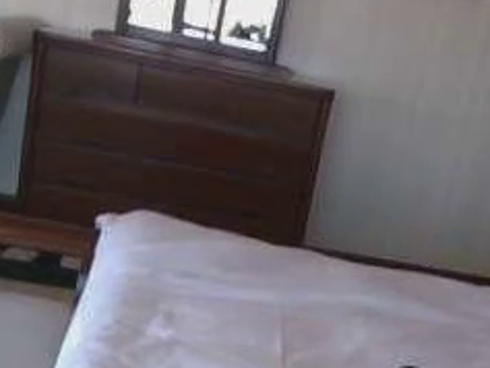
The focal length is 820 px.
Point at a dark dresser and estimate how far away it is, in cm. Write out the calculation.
Pixel: (178, 149)
Edge pixels: (28, 124), (320, 159)
Size in the image = √((320 - 28)² + (159 - 124)²) = 294 px
Real size ≈ 113.3 cm
Distance = focal length · real size / size in the image = 820 · 113.3 / 294 = 316.0 cm
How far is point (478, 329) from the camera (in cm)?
159.6
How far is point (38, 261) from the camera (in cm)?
316.3
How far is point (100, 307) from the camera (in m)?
1.352
